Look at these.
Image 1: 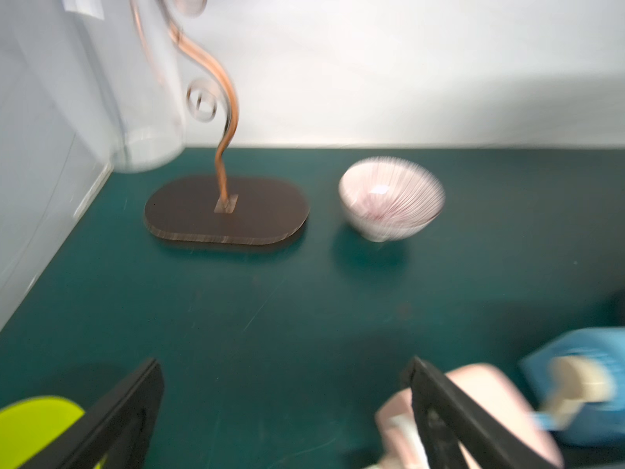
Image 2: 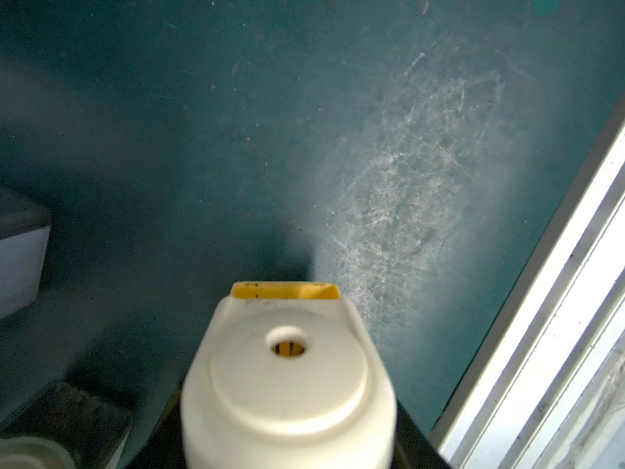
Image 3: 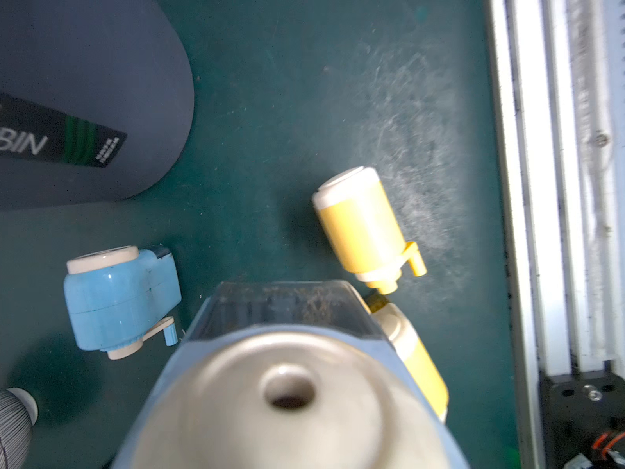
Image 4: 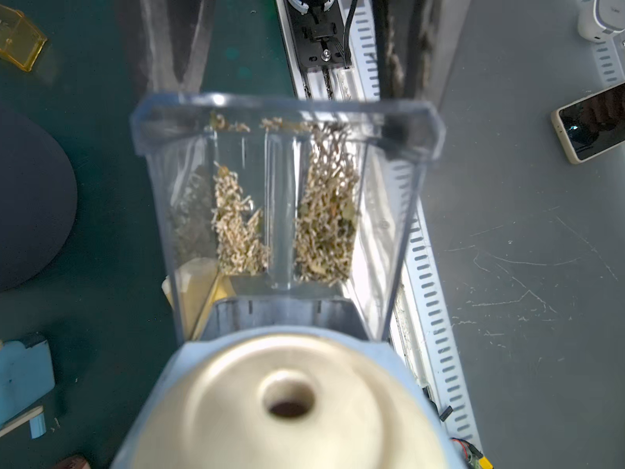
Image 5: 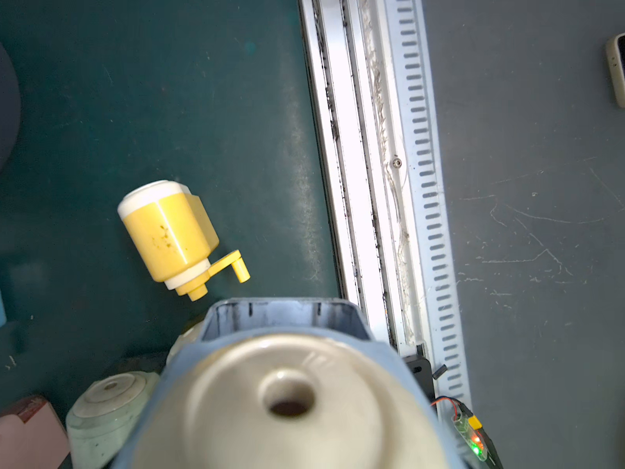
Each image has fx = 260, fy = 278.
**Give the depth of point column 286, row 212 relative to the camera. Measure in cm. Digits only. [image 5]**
27.5

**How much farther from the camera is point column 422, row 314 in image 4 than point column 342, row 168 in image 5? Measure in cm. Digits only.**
6.1

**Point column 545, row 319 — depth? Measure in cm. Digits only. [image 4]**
38.4

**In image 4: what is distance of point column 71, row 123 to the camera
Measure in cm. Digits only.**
27.4

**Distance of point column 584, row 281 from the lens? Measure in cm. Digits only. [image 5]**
35.8

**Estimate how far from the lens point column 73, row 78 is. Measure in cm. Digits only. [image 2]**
11.6

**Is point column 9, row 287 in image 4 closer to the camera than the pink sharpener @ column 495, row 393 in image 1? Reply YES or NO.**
NO

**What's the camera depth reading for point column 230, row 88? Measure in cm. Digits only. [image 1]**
23.1

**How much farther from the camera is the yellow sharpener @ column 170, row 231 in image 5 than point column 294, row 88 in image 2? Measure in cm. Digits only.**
4.8

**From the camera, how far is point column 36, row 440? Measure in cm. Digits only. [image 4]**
25.0

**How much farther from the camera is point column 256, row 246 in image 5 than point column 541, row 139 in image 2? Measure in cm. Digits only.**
12.6

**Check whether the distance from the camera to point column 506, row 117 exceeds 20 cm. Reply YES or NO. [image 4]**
YES

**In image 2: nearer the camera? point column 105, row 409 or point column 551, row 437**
point column 105, row 409

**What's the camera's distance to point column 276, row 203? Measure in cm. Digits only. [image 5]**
27.2

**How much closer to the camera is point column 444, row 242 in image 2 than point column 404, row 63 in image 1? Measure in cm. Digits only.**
22.1

